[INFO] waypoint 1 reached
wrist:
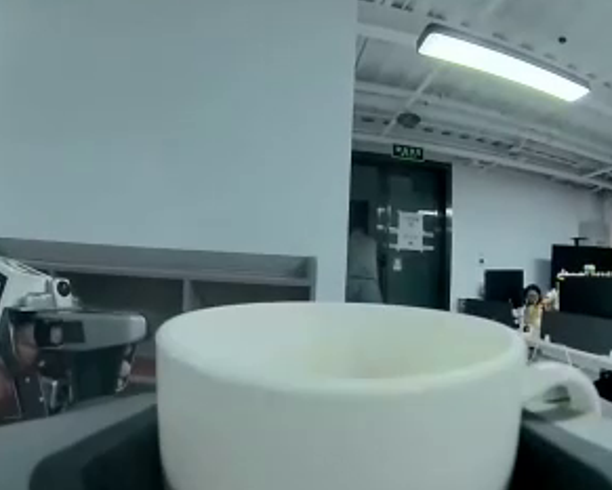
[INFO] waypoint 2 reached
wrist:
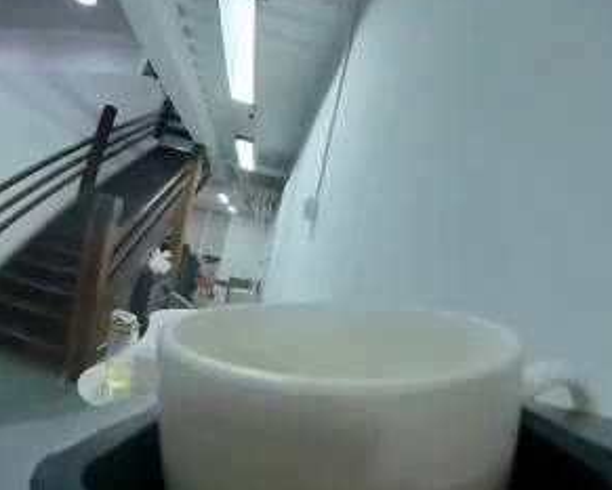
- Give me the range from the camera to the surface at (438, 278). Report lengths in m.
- 0.33 m
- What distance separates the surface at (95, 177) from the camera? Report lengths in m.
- 4.04 m
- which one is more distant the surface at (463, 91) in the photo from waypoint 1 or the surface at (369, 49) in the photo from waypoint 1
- the surface at (463, 91) in the photo from waypoint 1
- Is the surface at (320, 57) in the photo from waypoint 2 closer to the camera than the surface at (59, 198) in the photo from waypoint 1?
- no
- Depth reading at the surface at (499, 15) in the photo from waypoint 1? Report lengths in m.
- 1.51 m
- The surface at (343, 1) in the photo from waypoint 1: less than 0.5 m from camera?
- no
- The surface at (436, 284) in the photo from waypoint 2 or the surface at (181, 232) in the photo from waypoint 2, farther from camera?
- the surface at (181, 232) in the photo from waypoint 2
